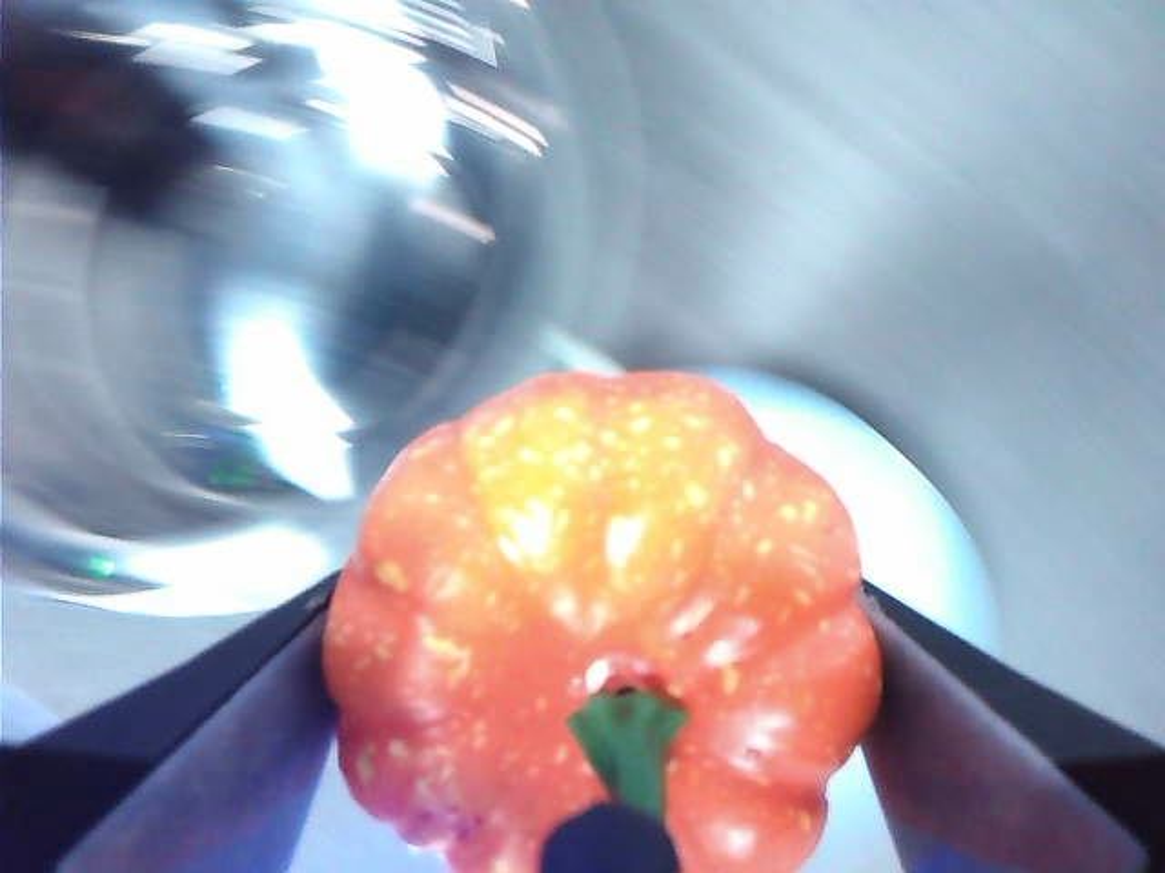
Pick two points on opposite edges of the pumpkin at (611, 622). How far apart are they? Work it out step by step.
Actual size ≈ 6.8 cm
Edges: (326, 622), (867, 622)
Size in the image = 867 - 326 = 541 px
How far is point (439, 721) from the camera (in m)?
0.092
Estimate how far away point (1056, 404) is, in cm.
36.6
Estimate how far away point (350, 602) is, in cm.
10.2
